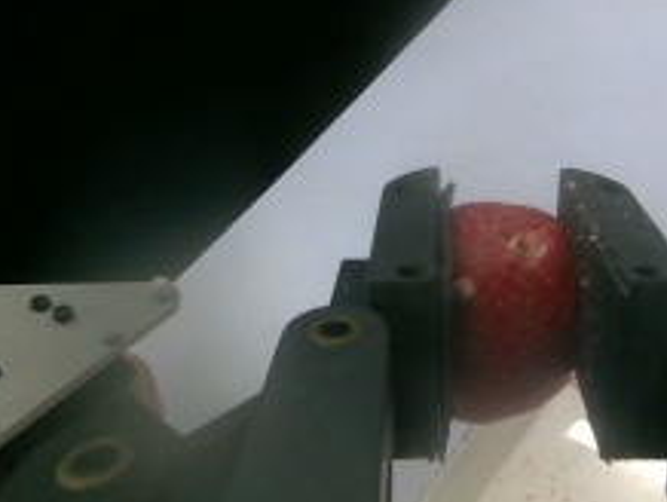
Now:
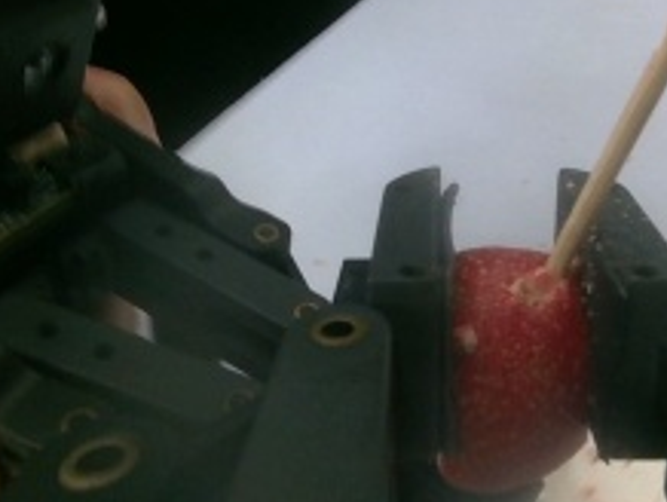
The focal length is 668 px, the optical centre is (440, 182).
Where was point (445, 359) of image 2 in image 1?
on the gripper
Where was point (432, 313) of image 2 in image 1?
on the gripper
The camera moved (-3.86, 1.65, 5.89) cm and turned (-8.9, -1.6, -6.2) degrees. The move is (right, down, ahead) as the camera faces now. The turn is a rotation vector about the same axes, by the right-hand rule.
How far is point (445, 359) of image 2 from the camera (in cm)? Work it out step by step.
Same point in image 1: it moves with the camera, so can't triangulate
Estimated depth: about 7.9 cm
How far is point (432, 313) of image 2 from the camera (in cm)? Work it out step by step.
Same point in image 1: it moves with the camera, so can't triangulate
Estimated depth: about 7.4 cm
